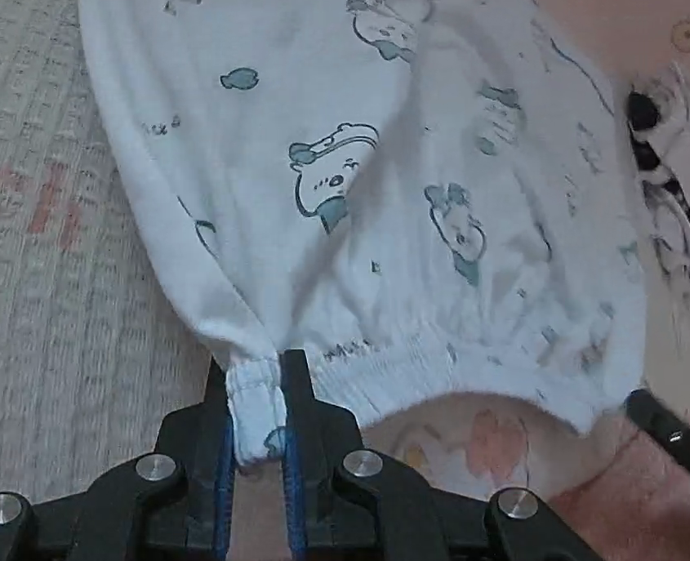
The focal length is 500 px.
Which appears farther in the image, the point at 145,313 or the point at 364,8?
the point at 364,8

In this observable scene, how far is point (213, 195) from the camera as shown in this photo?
5.16 inches

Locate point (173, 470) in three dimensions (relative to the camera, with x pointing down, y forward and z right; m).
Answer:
(0.032, 0.075, -0.027)

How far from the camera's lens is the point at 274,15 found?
0.168 meters

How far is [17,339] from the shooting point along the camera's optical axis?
107mm

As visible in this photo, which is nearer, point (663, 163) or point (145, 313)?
point (145, 313)

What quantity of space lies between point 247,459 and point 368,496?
34 millimetres

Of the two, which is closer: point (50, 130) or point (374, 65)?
point (50, 130)

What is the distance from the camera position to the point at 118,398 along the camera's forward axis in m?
0.121

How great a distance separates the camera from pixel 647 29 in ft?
1.743

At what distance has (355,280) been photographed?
0.156 metres

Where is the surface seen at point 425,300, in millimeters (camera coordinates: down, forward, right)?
(7, 173, 28)

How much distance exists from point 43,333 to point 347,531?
90 mm

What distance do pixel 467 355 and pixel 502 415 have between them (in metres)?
0.048

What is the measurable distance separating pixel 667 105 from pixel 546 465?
380 mm

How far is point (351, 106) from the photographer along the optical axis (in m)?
0.167

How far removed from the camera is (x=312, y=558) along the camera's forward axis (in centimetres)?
7.0

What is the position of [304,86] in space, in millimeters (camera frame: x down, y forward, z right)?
(-66, 164, -12)

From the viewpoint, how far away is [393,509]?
0.235 feet

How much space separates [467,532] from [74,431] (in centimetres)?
9.7

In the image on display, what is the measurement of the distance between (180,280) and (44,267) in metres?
0.039

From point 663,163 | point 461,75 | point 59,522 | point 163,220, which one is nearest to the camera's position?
point 59,522

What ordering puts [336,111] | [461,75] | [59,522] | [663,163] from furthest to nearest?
1. [663,163]
2. [461,75]
3. [336,111]
4. [59,522]
